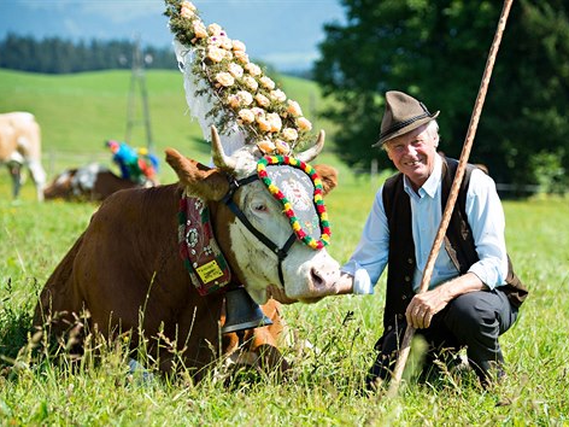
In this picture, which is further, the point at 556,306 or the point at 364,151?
the point at 364,151

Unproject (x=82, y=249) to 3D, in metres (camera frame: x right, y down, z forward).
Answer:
(-1.26, 0.22, 4.80)

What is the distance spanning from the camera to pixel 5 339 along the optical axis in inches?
193

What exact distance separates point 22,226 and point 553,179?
3069 centimetres

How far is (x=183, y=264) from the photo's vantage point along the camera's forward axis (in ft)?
14.5

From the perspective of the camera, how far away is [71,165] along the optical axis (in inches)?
1741

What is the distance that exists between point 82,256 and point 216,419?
1.63 m

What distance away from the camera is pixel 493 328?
13.6ft

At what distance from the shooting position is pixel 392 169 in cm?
3833

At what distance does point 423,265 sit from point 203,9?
2.47 m

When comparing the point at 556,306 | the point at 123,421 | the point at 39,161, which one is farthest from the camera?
the point at 39,161

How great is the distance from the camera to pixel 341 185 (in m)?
40.9

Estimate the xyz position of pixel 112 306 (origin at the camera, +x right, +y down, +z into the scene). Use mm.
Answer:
(-975, 531, 4376)

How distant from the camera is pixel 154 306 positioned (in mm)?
4405

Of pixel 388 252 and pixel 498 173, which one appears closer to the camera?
pixel 388 252

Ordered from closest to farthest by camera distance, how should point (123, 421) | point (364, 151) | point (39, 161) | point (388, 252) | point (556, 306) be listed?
1. point (123, 421)
2. point (388, 252)
3. point (556, 306)
4. point (39, 161)
5. point (364, 151)

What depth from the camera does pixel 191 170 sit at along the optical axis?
4.02m

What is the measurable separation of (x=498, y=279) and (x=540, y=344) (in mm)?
1160

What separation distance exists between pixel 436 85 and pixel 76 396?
3114 centimetres

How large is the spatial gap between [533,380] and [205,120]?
2.65 meters

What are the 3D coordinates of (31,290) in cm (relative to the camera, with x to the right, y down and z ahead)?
(-187, 57, 574)

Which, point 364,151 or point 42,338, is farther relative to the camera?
point 364,151

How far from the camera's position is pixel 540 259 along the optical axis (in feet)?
33.1
